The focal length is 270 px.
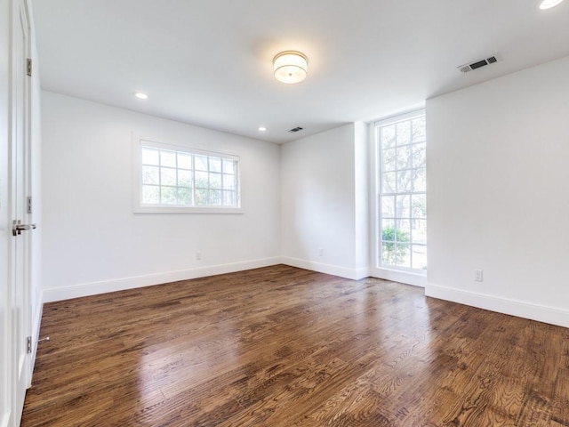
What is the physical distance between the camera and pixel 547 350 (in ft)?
6.75

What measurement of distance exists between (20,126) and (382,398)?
2.54m

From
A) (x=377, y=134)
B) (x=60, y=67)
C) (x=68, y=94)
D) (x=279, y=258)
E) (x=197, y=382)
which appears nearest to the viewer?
(x=197, y=382)

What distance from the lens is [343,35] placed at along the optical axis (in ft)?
7.13

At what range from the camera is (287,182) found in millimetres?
5414

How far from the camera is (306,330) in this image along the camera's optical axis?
2414 millimetres

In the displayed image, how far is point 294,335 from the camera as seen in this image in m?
2.31

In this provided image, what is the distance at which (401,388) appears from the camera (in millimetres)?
1619

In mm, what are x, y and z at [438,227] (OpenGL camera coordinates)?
(1930, -172, -3324)

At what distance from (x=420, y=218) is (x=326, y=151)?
1896 millimetres

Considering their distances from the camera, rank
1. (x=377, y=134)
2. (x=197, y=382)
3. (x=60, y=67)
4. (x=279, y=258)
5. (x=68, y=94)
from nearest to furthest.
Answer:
(x=197, y=382)
(x=60, y=67)
(x=68, y=94)
(x=377, y=134)
(x=279, y=258)

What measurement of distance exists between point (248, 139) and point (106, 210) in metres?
2.66

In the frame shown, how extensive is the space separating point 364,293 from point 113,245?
3.43 meters

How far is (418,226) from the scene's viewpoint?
379 cm

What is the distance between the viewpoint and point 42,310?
2852 millimetres

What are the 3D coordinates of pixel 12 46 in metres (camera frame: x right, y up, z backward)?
(-1.20, 0.74, -1.17)

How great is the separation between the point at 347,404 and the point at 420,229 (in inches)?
114

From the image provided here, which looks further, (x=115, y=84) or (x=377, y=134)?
(x=377, y=134)

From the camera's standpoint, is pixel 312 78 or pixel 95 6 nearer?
pixel 95 6

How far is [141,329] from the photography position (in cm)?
245

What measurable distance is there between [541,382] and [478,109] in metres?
2.65

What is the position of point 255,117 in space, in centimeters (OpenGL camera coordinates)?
(-44, 146, -405)

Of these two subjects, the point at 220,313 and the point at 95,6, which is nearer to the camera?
the point at 95,6
